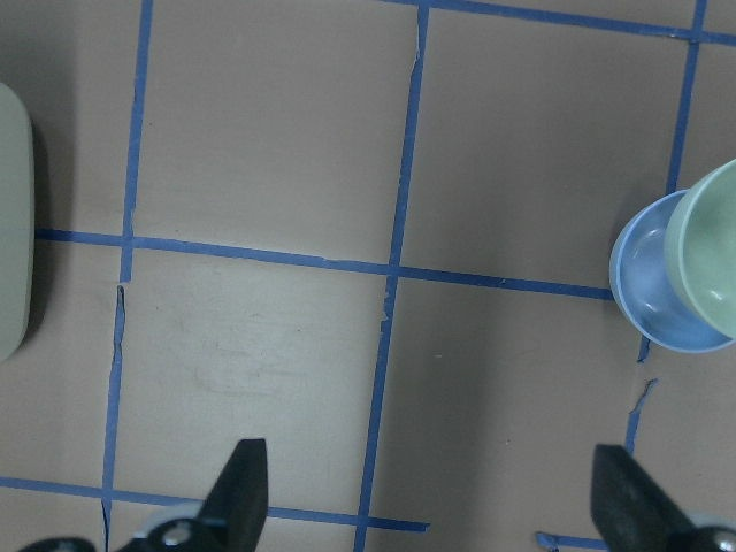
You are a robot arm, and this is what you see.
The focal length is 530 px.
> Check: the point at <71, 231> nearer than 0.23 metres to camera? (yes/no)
No.
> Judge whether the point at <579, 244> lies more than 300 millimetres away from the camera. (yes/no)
Yes.
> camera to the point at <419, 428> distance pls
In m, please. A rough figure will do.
Depth: 0.50 metres.
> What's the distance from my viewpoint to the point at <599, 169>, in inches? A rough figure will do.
Maybe 19 inches.
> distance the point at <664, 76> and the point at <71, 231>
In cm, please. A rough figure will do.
Roughly 55 centimetres in a straight line.
